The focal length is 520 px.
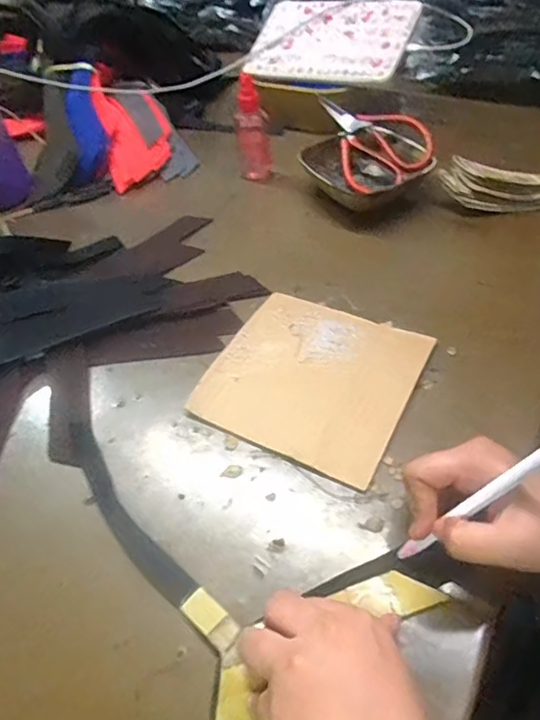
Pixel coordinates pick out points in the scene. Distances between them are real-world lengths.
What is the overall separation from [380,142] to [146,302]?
1.114ft

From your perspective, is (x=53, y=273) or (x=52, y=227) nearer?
(x=53, y=273)

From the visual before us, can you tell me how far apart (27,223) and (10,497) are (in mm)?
393

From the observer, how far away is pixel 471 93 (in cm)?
81.3

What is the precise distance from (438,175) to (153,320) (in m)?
0.353

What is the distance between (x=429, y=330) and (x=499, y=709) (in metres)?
0.284

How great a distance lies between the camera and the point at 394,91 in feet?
2.720

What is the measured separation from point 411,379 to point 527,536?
0.170m

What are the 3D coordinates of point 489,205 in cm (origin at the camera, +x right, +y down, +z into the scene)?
(24.0, -16.9, 57.5)

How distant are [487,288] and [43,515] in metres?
0.437

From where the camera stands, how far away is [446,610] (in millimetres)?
312

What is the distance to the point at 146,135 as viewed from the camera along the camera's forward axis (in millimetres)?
693

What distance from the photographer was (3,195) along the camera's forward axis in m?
0.647

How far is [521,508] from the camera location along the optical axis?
280 millimetres

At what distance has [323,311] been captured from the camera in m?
0.486

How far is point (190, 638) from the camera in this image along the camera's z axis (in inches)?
12.36

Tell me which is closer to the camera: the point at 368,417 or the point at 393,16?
the point at 368,417

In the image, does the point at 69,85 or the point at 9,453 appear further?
the point at 69,85

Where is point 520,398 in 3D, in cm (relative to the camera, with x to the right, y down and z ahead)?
(20.3, 3.1, 42.4)

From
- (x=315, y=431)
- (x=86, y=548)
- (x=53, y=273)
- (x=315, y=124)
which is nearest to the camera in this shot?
(x=86, y=548)

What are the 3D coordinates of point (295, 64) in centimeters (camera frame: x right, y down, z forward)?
(3.5, -40.9, 72.6)

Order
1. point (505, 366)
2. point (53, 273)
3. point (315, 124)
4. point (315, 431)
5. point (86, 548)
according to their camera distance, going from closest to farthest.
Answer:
point (86, 548) → point (315, 431) → point (505, 366) → point (53, 273) → point (315, 124)

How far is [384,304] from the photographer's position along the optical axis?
1.638ft
